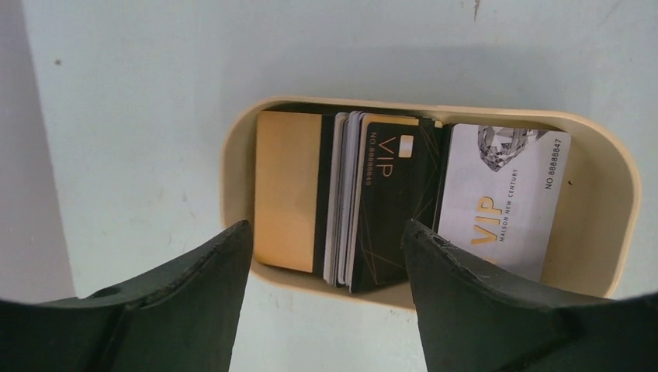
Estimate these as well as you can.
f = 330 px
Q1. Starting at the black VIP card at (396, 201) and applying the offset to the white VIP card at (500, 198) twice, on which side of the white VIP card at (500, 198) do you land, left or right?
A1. right

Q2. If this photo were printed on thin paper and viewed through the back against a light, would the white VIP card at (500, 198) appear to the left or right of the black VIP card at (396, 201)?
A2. left

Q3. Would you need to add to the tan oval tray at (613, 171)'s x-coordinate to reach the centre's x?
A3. no

